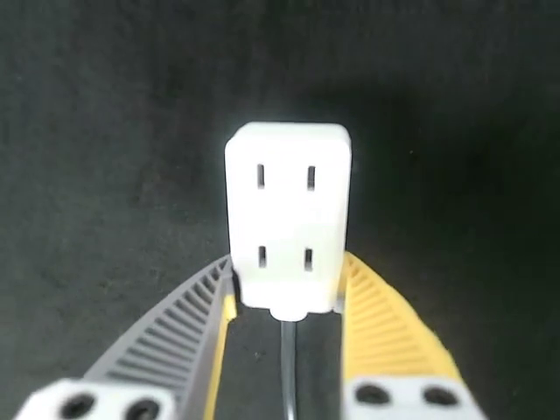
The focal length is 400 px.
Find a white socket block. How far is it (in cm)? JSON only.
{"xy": [286, 168], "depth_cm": 10.3}
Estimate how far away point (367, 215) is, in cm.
13.7
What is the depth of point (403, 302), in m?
0.10
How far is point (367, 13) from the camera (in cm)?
12.1
